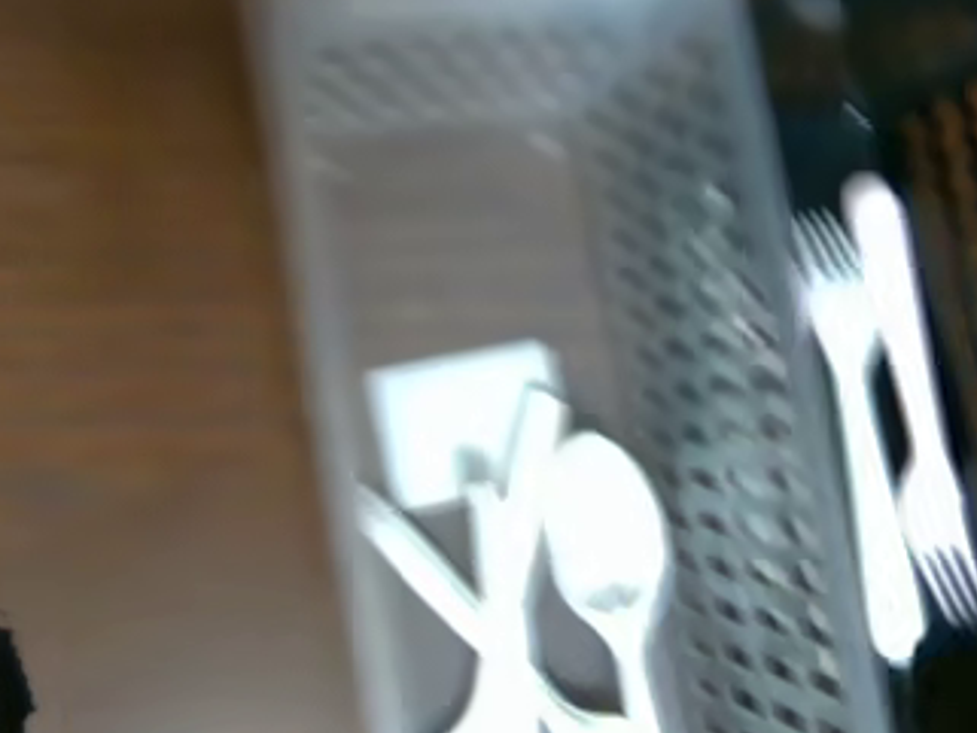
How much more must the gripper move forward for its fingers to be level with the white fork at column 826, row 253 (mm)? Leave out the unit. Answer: 263
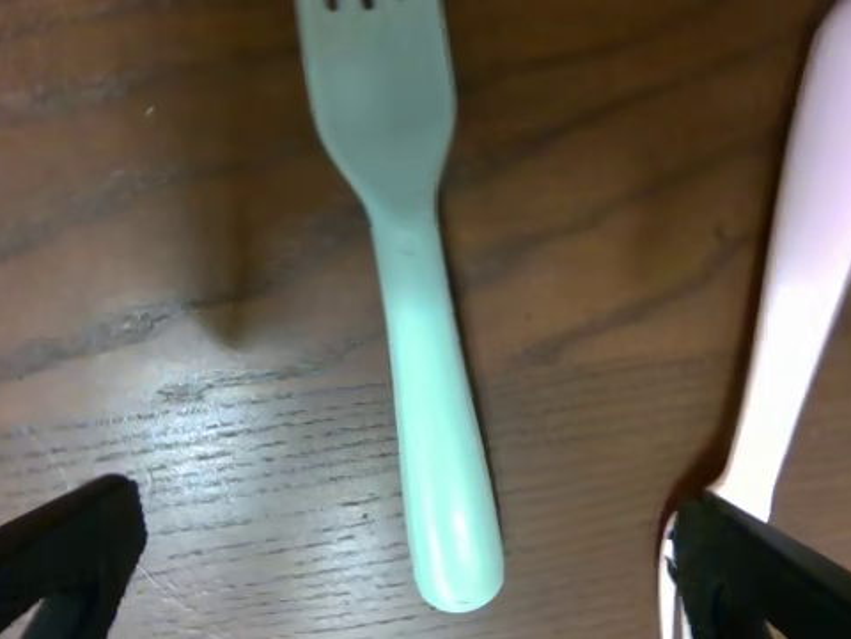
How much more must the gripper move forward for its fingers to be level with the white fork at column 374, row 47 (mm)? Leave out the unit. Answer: 39
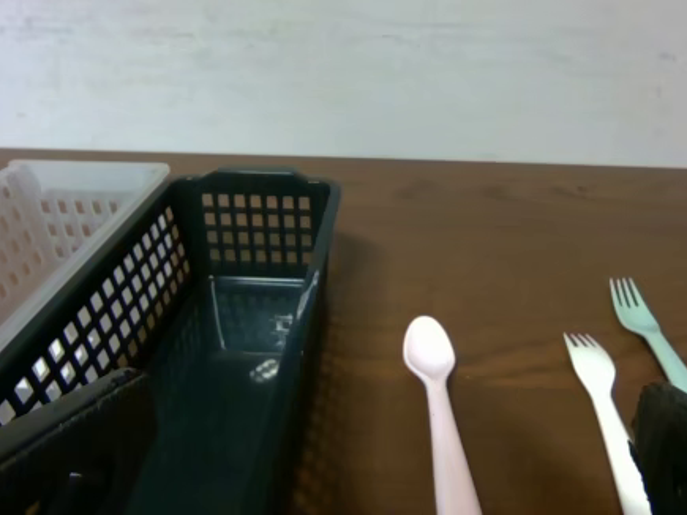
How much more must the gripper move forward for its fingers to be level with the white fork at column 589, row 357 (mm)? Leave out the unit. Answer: 200
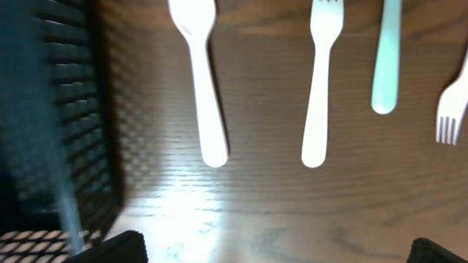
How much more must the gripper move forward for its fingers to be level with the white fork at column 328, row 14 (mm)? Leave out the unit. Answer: 175
